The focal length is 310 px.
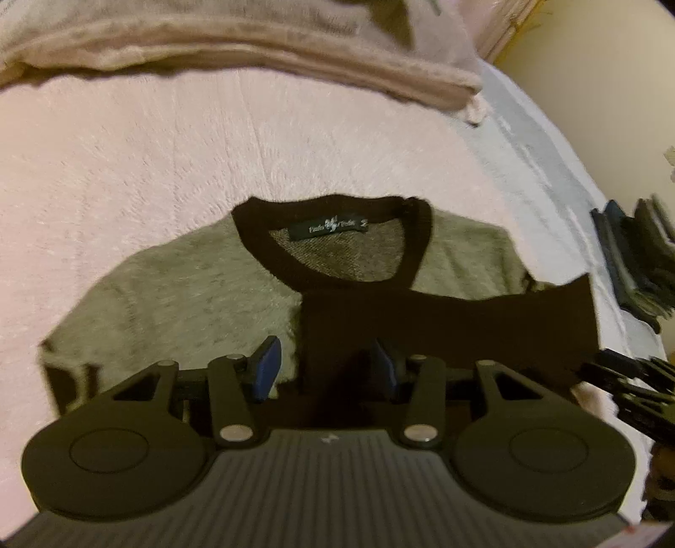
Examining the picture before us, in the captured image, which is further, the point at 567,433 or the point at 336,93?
the point at 336,93

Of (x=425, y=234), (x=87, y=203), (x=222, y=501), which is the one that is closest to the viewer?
(x=222, y=501)

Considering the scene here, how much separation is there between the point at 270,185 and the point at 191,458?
0.189m

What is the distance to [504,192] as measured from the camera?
365 mm

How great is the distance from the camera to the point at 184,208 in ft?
0.574

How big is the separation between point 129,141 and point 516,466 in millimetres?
272

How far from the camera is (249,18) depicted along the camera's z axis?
0.800ft

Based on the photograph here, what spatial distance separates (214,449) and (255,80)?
1.091 ft

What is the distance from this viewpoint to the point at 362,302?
0.174 m

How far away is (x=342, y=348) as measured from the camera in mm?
157

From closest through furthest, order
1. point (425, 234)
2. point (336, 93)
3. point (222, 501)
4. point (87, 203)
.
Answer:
point (222, 501)
point (87, 203)
point (425, 234)
point (336, 93)

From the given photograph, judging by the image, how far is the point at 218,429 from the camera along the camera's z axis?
0.063m

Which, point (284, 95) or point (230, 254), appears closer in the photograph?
point (230, 254)

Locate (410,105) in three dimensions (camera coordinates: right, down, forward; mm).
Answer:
(102, -242, 377)

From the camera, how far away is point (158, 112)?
204 mm

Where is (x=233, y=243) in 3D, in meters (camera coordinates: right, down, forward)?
(-0.058, -0.021, 0.170)

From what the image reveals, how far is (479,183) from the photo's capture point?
34.2 centimetres

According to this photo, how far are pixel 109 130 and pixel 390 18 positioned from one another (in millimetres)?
368

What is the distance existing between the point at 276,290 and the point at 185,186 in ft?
0.317

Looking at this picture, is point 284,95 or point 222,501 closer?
point 222,501

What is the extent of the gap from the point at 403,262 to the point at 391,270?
0.040 ft

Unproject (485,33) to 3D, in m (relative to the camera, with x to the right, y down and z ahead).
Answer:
(0.884, -1.466, 1.268)

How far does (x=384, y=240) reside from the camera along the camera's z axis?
8.36 inches
